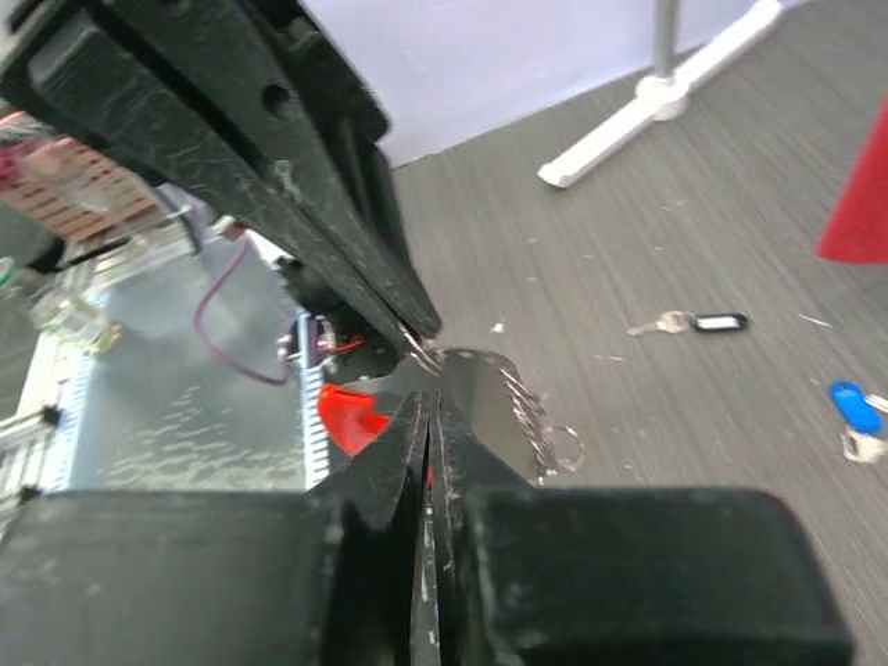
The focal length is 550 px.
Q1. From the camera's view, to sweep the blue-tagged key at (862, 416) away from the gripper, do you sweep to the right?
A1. Yes.

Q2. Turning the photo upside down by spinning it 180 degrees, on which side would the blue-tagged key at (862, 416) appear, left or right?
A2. Left.

